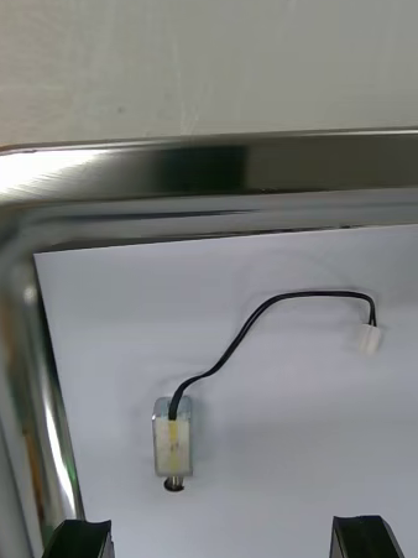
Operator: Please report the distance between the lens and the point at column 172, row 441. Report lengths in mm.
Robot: 135 mm.
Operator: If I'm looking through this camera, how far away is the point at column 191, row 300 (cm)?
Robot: 13.5 cm.
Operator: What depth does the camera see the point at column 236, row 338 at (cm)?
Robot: 13.8 cm.
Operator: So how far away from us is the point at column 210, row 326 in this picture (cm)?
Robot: 13.7 cm.
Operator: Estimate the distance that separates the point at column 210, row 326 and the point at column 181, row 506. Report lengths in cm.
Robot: 6.2 cm.
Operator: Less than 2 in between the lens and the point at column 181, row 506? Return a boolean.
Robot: False
